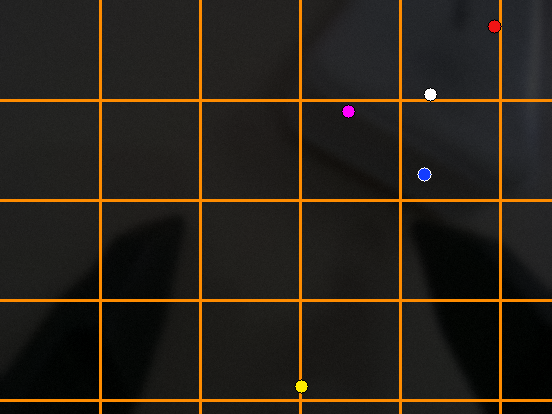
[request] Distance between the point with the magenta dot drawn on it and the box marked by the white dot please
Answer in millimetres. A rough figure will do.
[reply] In the real scene, the point with the magenta dot drawn on it and the box marked by the white dot are separated by 27 millimeters, point to point.
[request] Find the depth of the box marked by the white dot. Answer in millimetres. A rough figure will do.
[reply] The distance between the lens and the box marked by the white dot is 106 millimeters.
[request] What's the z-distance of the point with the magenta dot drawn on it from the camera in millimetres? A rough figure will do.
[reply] The estimated depth of the point with the magenta dot drawn on it from the camera is 103 millimeters.
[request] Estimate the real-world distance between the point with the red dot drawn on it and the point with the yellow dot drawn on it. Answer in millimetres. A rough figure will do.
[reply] distance from the point with the red dot drawn on it to the point with the yellow dot drawn on it is roughly 150 millimeters
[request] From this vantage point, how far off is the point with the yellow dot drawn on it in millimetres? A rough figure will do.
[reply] From the lens, the point with the yellow dot drawn on it is about 97 millimeters away.
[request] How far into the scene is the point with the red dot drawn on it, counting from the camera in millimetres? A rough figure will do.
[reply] From where the picture was taken, the point with the red dot drawn on it is about 131 millimeters away.
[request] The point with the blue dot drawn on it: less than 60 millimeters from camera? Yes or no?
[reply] no
